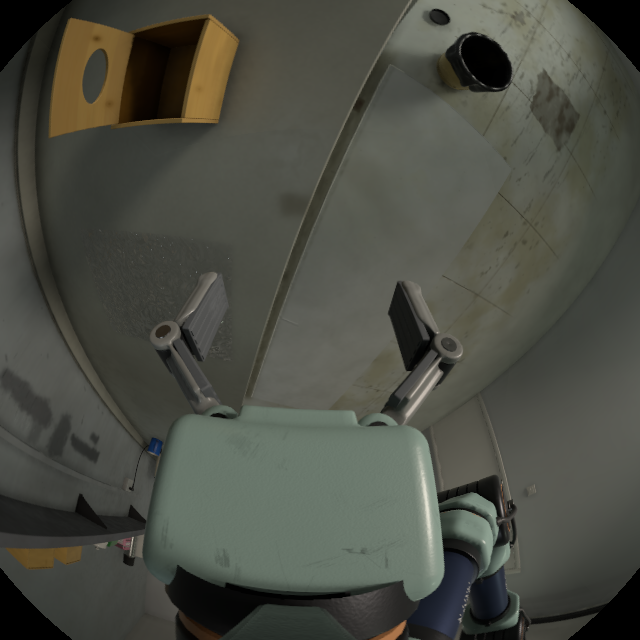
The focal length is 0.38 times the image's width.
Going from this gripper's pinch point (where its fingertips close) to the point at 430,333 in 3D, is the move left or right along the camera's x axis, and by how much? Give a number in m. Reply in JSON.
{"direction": "right", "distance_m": 0.056}

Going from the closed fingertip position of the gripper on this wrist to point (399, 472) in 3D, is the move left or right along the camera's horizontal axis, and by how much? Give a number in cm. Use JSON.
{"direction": "right", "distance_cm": 2.5}

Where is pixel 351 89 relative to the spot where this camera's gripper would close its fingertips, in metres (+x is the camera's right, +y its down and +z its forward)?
(0.043, -0.249, 0.054)

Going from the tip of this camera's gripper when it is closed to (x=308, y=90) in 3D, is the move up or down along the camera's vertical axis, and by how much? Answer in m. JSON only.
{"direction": "up", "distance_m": 0.248}

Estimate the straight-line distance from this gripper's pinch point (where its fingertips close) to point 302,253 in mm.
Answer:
1155

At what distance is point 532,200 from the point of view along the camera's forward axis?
2.947 ft

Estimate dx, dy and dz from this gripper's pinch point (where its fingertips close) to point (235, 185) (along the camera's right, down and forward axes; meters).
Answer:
(-0.104, -0.161, 0.138)

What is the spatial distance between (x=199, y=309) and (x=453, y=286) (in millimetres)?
1535

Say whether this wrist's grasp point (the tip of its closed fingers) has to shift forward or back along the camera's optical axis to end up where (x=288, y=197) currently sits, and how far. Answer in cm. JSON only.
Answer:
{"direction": "forward", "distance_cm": 15.2}

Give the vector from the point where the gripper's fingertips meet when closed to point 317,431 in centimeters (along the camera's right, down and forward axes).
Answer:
(0.6, 4.3, -8.1)

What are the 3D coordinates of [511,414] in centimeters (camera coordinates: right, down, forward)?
(186.1, 91.8, 173.0)

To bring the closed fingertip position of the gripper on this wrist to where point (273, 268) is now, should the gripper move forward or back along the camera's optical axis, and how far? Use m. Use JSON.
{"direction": "forward", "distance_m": 0.225}

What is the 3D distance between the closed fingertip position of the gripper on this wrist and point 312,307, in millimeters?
1351

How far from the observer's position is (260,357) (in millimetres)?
1832

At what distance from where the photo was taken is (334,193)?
1.02 metres

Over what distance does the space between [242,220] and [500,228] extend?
141.1 centimetres

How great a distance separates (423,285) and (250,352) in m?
1.18

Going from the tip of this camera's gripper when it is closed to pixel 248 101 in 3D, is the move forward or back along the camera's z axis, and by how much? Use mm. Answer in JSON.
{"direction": "forward", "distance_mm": 62}

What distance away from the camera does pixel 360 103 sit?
0.73 meters

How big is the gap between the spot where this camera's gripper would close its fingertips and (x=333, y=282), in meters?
1.24
